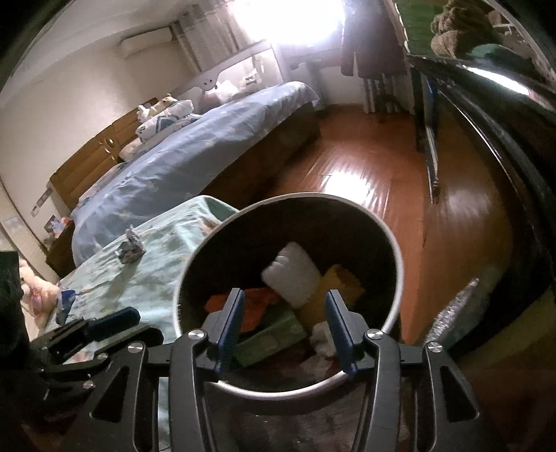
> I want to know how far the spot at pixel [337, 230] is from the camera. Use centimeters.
23 cm
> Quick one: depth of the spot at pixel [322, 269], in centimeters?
26 cm
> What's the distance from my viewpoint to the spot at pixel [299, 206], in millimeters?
235 mm
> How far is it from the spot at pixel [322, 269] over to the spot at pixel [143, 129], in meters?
1.92 m
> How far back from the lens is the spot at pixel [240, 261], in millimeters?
256 mm
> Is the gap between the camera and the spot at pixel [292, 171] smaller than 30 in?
no
